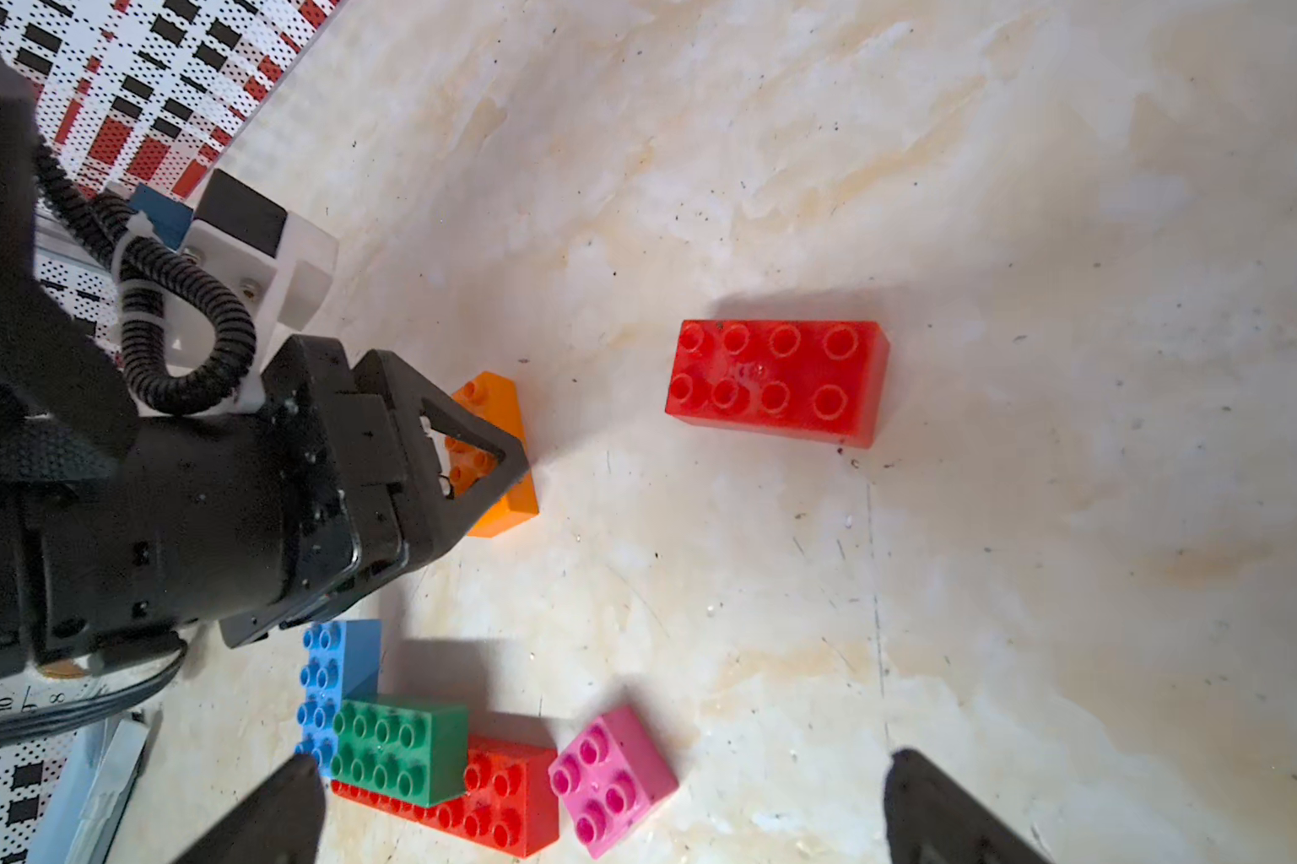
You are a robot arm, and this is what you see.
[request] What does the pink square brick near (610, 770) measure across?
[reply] 3.7 cm.
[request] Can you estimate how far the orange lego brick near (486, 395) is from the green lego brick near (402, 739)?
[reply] 13.9 cm.
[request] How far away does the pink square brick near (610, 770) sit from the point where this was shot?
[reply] 19.5 cm.
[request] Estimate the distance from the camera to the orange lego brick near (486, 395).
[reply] 25.9 cm.
